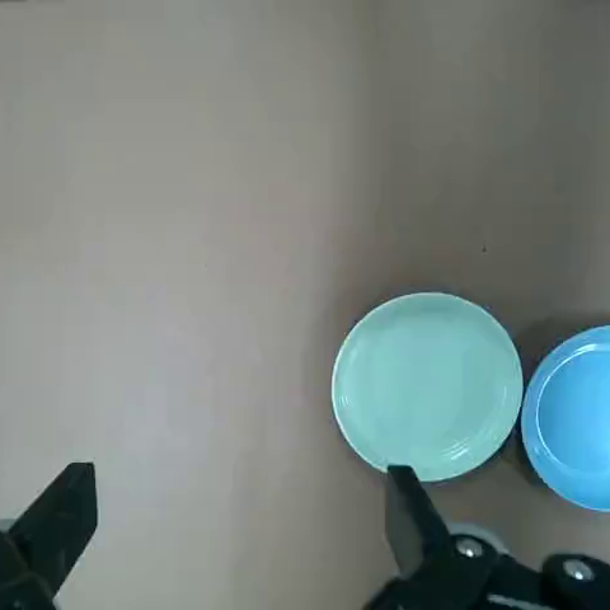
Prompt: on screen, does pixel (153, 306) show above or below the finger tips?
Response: above

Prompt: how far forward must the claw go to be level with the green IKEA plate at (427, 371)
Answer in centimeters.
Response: 37.4 cm

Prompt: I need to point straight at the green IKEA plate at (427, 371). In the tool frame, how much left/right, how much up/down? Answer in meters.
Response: right 0.172 m, down 0.061 m

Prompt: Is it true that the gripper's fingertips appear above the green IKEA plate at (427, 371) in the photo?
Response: no

